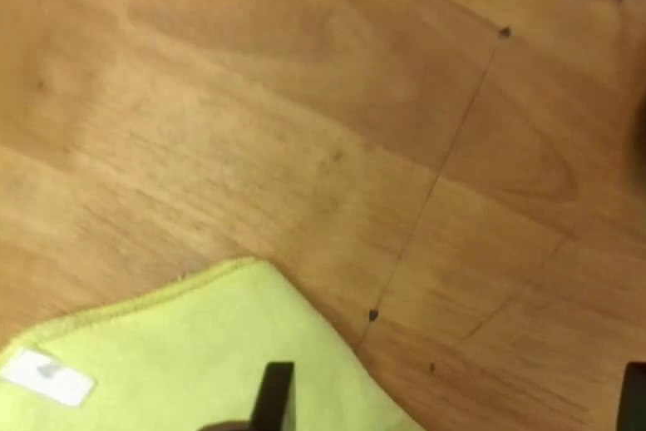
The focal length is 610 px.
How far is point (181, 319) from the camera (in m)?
0.306
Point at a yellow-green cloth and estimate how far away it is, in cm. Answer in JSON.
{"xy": [174, 348], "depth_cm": 30.6}
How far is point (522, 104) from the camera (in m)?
0.311
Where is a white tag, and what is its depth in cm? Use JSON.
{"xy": [33, 371], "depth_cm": 29.9}
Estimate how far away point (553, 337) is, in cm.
33.1
